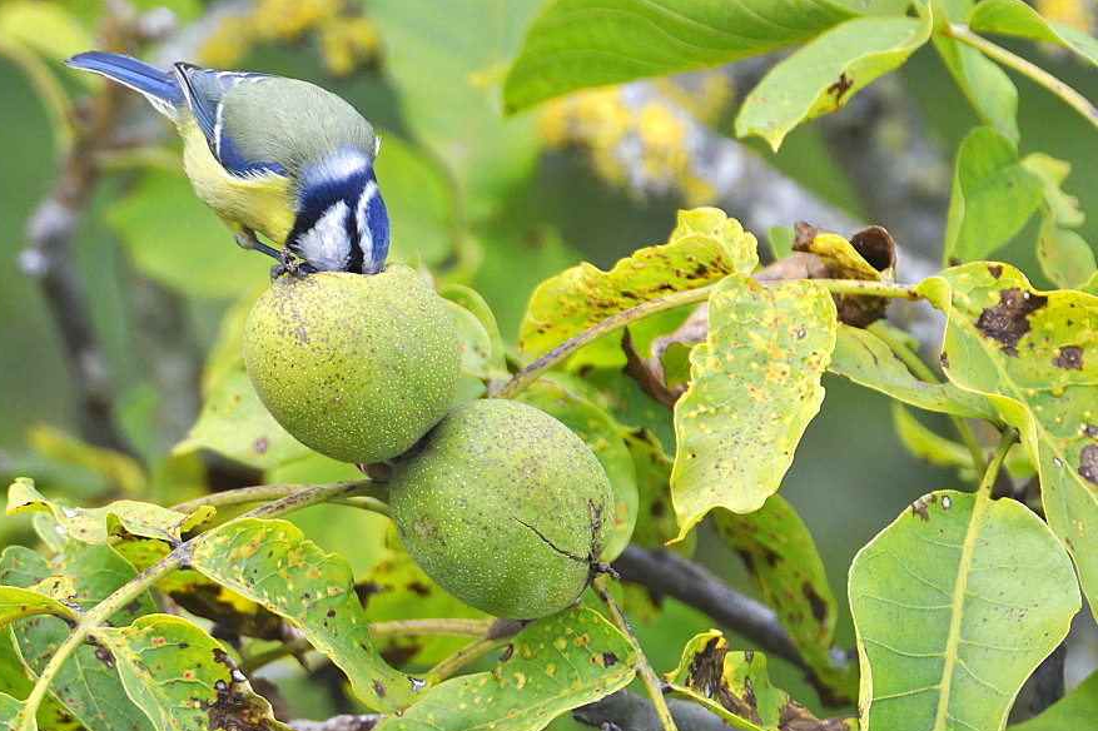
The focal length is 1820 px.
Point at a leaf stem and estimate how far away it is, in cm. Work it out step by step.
Position in the image: (682, 301)
Edge pixels: (491, 394), (915, 289)
Size in the image = √((915 - 491)² + (394 - 289)²) = 437 px
Actual size ≈ 9.4 cm
Distance = focal length × actual size / size in the image = 1820 × 9.4 / 437 = 39.1 cm
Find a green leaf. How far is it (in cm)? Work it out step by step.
Position in the image: (665, 16)
Edge pixels: (520, 51), (853, 11)
Size in the image = √((853 - 520)² + (51 - 11)²) = 335 px
Actual size ≈ 8.0 cm
Distance = focal length × actual size / size in the image = 1820 × 8.0 / 335 = 43.5 cm
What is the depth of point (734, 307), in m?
0.374
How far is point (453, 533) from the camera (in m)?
0.372
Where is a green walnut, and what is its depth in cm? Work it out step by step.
Position in the image: (502, 507)
Edge pixels: (425, 439), (587, 580)
Size in the image = √((587 - 425)² + (580 - 439)²) = 215 px
Actual size ≈ 4.4 cm
Distance = focal length × actual size / size in the image = 1820 × 4.4 / 215 = 37.2 cm
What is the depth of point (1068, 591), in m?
0.354
